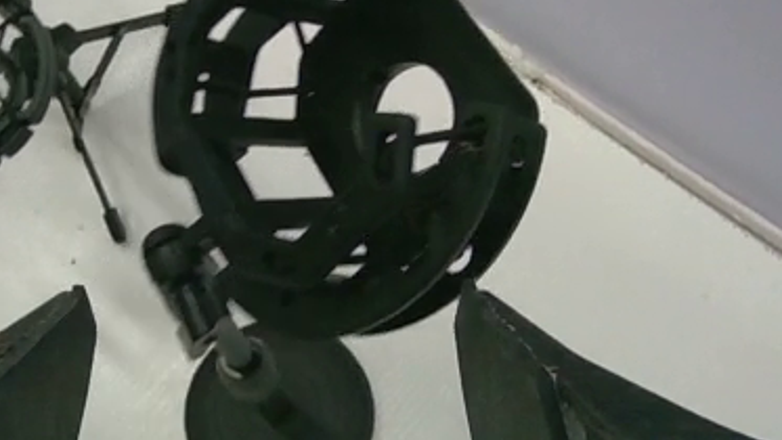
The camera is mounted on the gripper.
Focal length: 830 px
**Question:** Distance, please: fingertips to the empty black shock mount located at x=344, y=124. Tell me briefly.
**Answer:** I'd put it at 10.2 centimeters.

